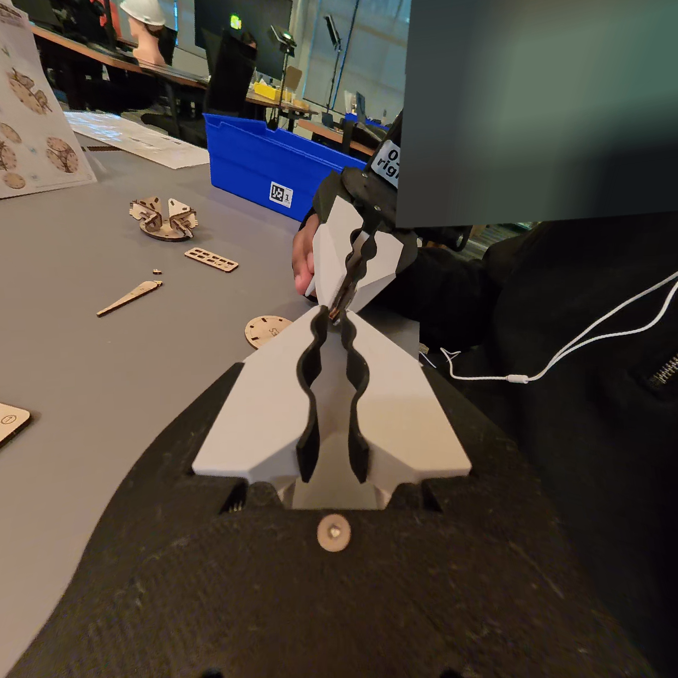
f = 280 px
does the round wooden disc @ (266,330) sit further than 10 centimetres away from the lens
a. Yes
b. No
a
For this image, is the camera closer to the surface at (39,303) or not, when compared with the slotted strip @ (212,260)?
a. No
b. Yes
b
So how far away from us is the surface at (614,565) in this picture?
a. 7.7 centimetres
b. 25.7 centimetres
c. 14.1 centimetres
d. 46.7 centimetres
c
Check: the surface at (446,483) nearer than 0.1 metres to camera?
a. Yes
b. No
a
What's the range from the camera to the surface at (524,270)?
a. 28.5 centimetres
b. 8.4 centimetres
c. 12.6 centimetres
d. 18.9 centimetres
a
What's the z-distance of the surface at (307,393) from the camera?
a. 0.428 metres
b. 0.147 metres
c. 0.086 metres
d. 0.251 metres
c
